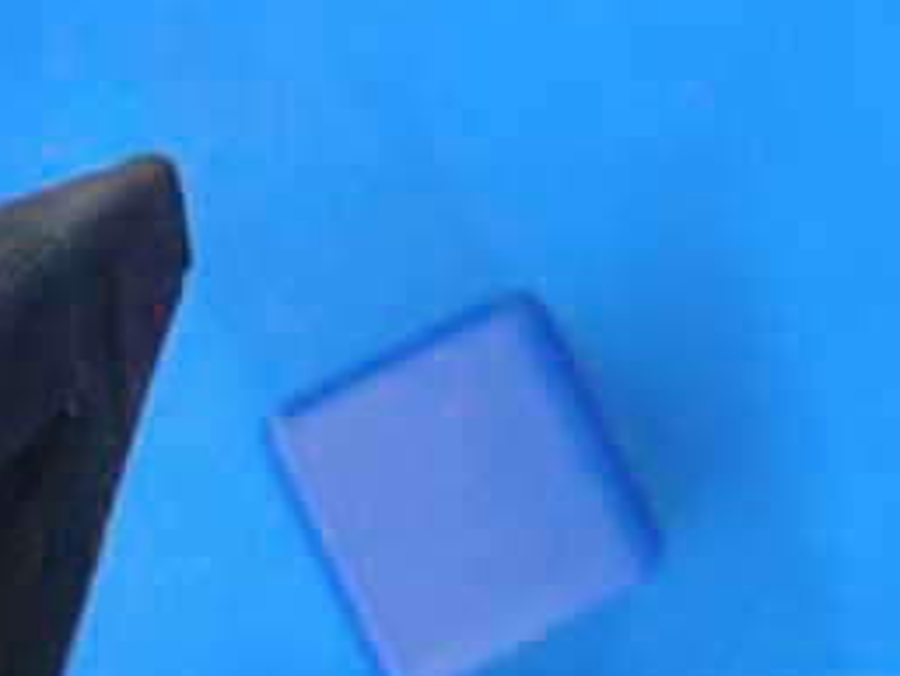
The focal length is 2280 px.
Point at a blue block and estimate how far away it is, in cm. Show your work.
Location: (467, 492)
Opposite edges: (393, 350), (536, 635)
Apparent size = sqrt((536 - 393)^2 + (635 - 350)^2) = 319 px
Real size: about 4.2 cm
Depth = focal length * real size / apparent size = 2280 * 4.2 / 319 = 30.0 cm
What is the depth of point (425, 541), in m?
0.300
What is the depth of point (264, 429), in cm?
33.7
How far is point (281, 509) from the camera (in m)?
0.335
